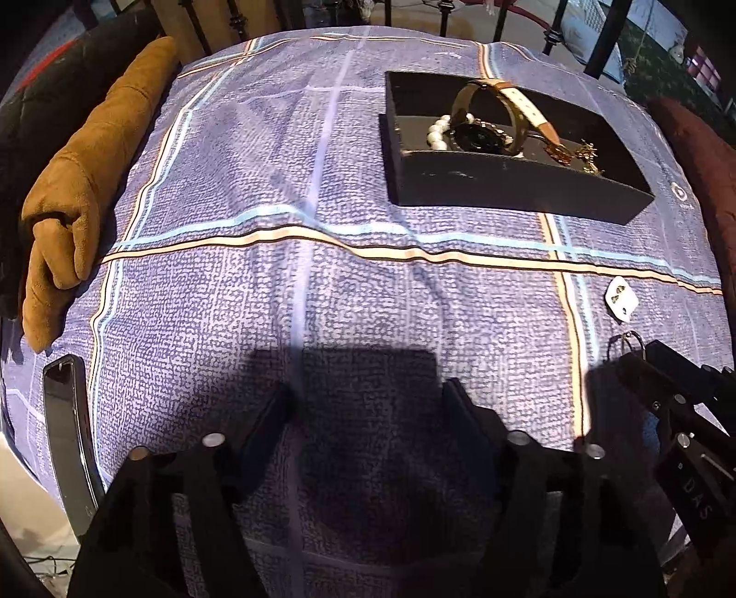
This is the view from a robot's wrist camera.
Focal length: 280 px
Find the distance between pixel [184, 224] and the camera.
0.148 m
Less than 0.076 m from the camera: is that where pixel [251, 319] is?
Nope
